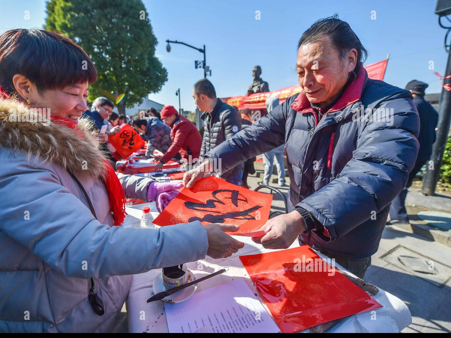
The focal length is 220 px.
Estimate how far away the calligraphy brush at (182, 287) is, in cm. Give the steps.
Edges: (146, 302), (225, 268)
Actual size across the line of sight ≈ 39.7 cm
Apparent size = √((225 - 146)² + (302 - 268)²) = 86 px
Depth = focal length × actual size / apparent size = 220 × 39.7 / 86 = 101.6 cm
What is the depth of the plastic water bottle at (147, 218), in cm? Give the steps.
Edges: (147, 206), (147, 228)
Actual size across the line of sight ≈ 18.1 cm
Apparent size = 228 - 206 = 22 px
Depth = focal length × actual size / apparent size = 220 × 18.1 / 22 = 181.0 cm
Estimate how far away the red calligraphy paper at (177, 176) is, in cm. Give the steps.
Edges: (167, 176), (183, 175)
Actual size across the line of sight ≈ 23.4 cm
Apparent size = √((183 - 167)² + (176 - 175)²) = 16 px
Depth = focal length × actual size / apparent size = 220 × 23.4 / 16 = 321.8 cm
